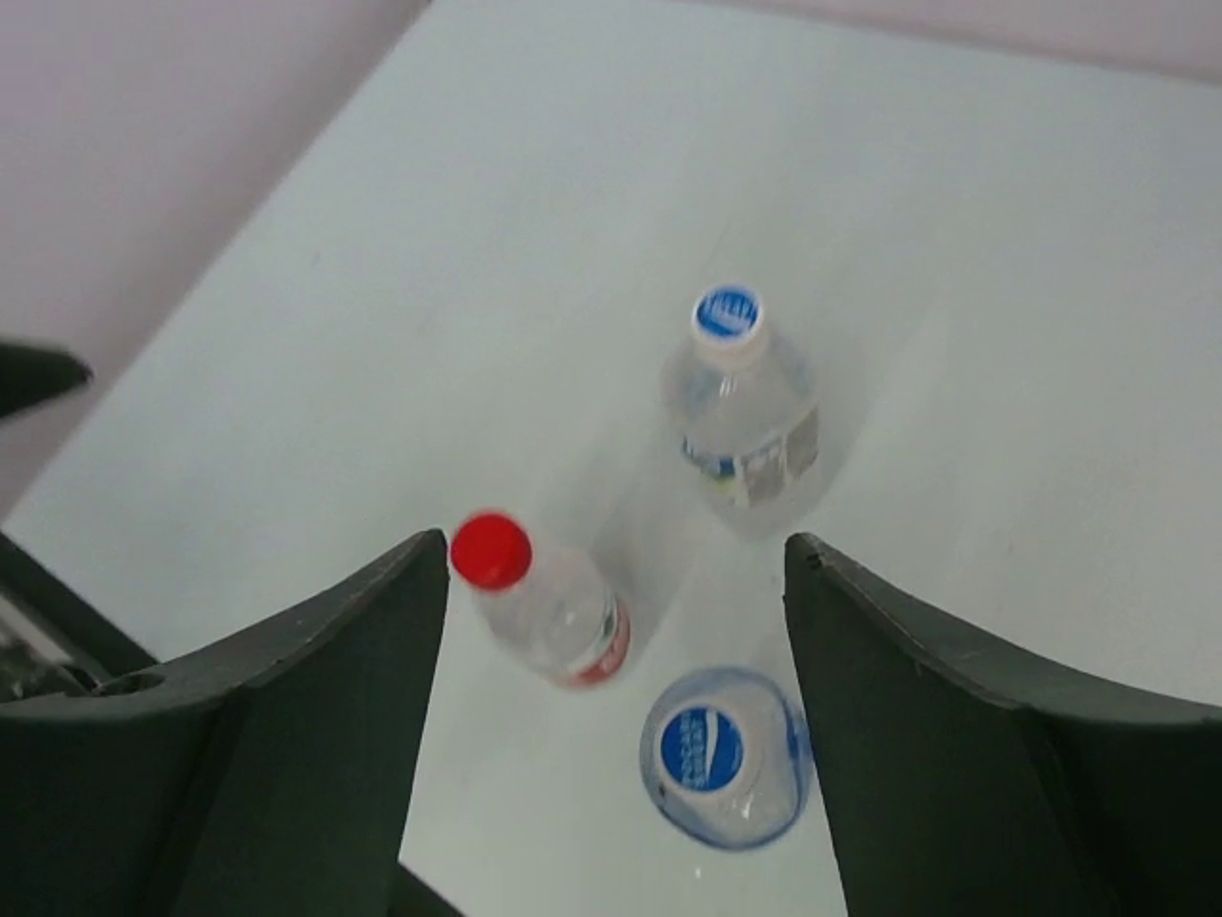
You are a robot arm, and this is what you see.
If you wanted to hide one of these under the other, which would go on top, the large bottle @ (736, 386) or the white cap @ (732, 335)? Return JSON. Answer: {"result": "the large bottle"}
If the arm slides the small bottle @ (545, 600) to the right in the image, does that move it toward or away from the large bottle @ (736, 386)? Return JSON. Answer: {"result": "toward"}
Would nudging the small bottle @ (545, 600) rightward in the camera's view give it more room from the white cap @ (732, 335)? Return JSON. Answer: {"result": "no"}
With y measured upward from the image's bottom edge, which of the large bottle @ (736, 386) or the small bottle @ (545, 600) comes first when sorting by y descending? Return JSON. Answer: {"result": "the large bottle"}
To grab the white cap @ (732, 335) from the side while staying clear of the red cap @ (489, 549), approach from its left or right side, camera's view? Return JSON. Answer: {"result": "right"}
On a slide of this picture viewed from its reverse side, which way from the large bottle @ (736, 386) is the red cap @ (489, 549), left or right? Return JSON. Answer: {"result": "right"}
